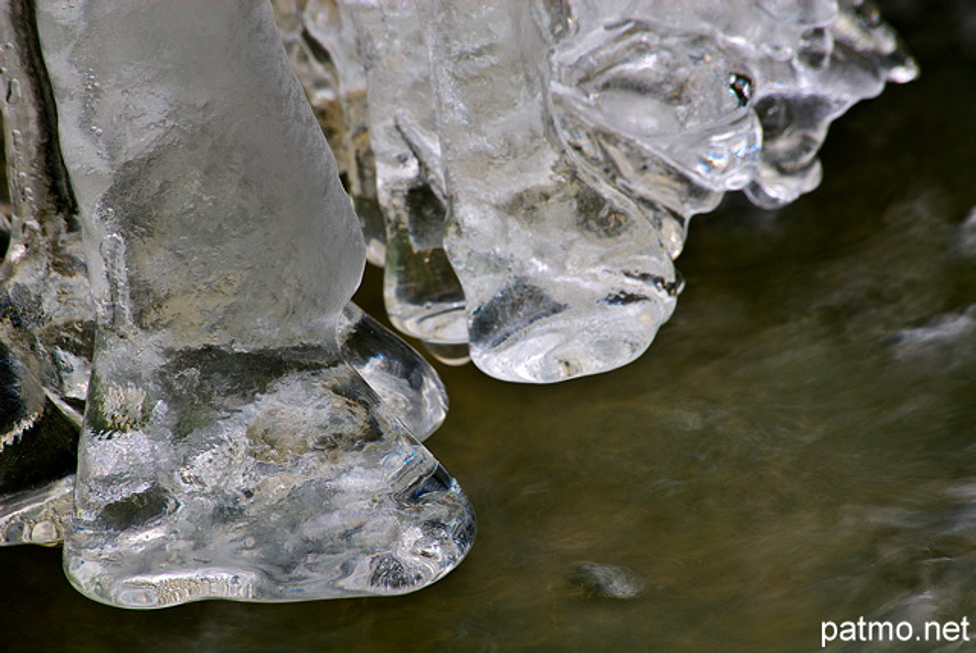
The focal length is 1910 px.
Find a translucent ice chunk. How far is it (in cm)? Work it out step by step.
Location: (394, 373)
Edge pixels: (342, 312), (439, 426)
Size in the image = √((439 - 342)² + (426 - 312)²) = 150 px
True size ≈ 4.0 cm
Distance = focal length × true size / size in the image = 1910 × 4.0 / 150 = 50.9 cm
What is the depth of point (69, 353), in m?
0.483
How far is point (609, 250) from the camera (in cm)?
51.3
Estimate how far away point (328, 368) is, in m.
0.457
